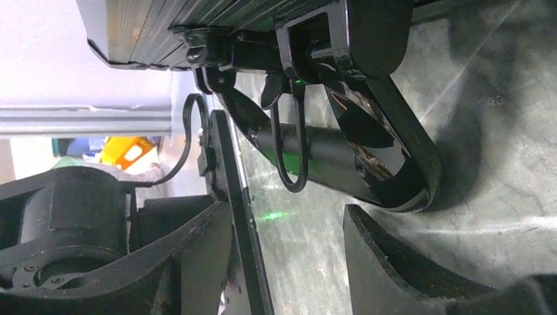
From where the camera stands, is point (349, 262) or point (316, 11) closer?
The closer one is point (316, 11).

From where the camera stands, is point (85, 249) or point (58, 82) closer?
The closer one is point (85, 249).

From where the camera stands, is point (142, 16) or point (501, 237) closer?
The closer one is point (501, 237).

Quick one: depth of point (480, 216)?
Its depth is about 103 mm.

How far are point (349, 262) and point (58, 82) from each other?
Around 558 mm.

